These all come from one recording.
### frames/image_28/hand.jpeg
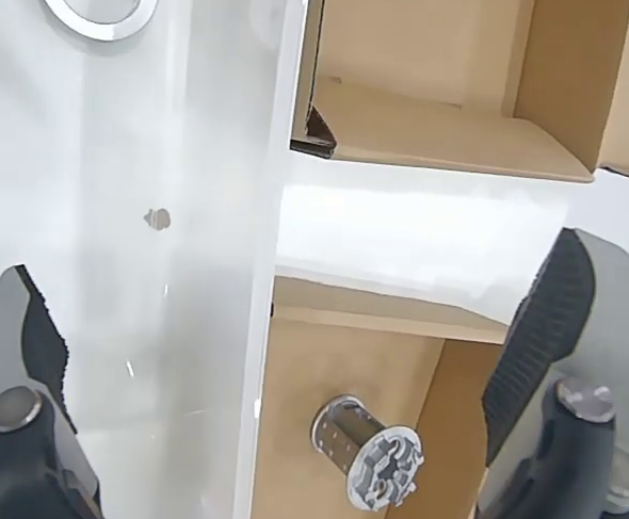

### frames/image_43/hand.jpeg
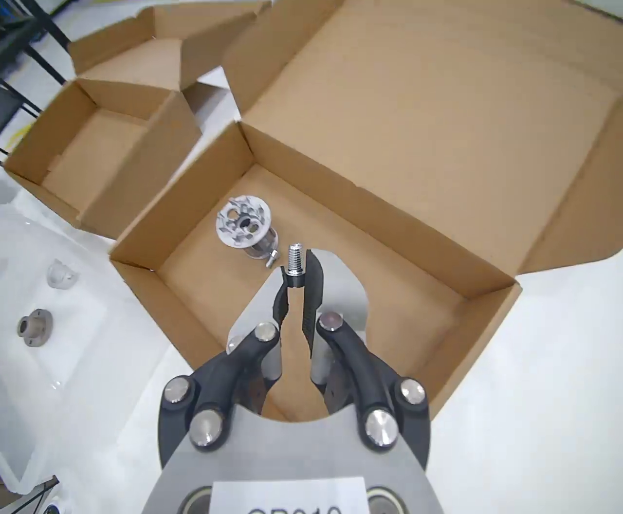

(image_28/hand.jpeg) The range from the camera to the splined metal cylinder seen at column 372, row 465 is 30.8 cm.
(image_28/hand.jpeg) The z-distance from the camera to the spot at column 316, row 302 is 27.4 cm.
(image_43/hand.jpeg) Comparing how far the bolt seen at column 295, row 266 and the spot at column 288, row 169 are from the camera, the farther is the spot at column 288, row 169.
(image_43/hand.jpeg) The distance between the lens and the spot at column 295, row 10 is 23.1 cm.
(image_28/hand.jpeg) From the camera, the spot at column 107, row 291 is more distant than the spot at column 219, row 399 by 4.2 cm.
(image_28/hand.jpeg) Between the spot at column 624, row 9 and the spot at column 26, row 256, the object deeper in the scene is the spot at column 624, row 9.
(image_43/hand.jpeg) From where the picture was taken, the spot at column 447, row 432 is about 19.3 cm away.
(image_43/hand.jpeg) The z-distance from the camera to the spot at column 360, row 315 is 9.4 cm.
